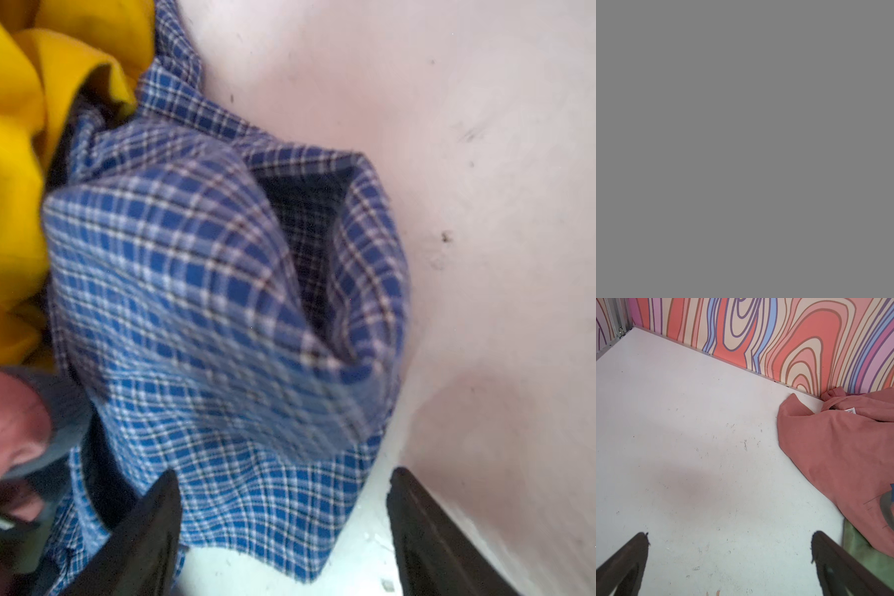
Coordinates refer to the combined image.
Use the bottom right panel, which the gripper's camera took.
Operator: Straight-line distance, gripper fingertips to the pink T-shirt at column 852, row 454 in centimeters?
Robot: From the end effector fingertips to the pink T-shirt at column 852, row 454 it is 28 centimeters.
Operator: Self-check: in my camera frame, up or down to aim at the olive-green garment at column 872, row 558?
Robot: For the jaws to point directly at the olive-green garment at column 872, row 558, the camera frame direction is down.
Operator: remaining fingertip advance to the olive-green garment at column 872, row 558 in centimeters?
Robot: Along where the gripper points, the separation between its tips and the olive-green garment at column 872, row 558 is 9 centimeters.
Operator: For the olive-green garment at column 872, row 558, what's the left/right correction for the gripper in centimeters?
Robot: Centering the tool tip on the olive-green garment at column 872, row 558 calls for a sideways translation of 21 centimeters to the right.
